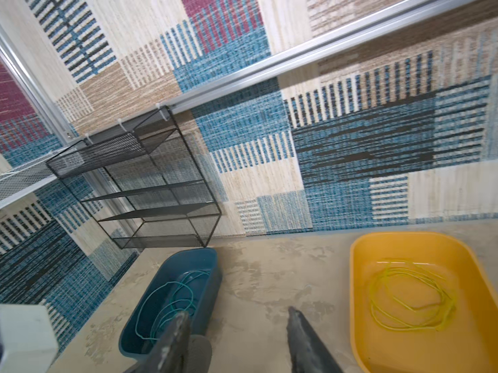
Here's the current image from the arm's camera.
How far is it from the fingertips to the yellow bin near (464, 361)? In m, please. roughly 0.379m
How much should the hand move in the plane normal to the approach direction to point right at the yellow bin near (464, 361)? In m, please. 0.292m to the right; 0.218m down
